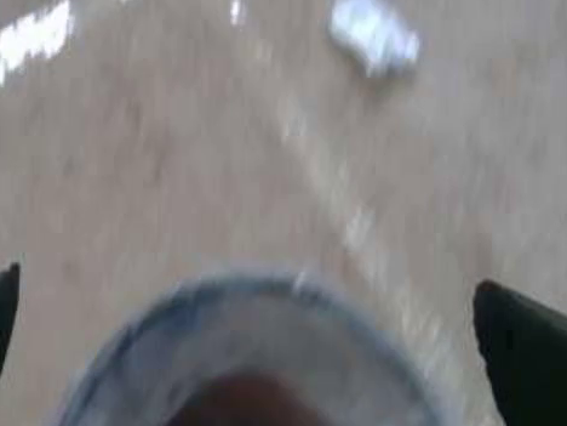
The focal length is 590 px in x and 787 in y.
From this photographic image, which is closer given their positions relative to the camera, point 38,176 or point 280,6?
point 38,176

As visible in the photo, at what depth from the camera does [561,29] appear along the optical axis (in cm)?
75.8

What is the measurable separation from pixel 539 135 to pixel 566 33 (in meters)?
0.114

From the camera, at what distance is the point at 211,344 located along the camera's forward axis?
0.358m

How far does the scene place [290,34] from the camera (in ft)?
2.302

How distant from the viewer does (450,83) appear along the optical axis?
71.0cm

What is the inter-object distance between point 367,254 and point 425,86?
0.565ft

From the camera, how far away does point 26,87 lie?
63.2cm

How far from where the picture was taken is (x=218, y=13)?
0.699 meters

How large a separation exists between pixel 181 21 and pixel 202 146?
0.125 metres

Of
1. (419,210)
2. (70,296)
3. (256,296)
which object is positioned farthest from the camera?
(419,210)

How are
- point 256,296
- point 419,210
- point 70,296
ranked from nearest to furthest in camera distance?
point 256,296, point 70,296, point 419,210

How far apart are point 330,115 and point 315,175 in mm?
58

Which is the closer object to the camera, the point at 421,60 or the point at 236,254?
the point at 236,254

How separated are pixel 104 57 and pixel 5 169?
0.146m

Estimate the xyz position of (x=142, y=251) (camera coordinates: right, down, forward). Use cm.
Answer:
(-14.4, 2.9, 59.0)

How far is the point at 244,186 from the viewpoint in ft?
2.068

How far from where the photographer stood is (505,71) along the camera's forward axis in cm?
72.7

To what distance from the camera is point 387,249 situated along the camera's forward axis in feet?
2.070

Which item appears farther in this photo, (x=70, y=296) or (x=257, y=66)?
(x=257, y=66)

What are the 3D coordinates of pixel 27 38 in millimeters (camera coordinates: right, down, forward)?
(-289, -149, 653)

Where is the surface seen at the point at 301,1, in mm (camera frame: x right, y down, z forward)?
(17, -182, 719)

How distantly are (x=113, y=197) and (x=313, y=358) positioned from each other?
32.3 cm
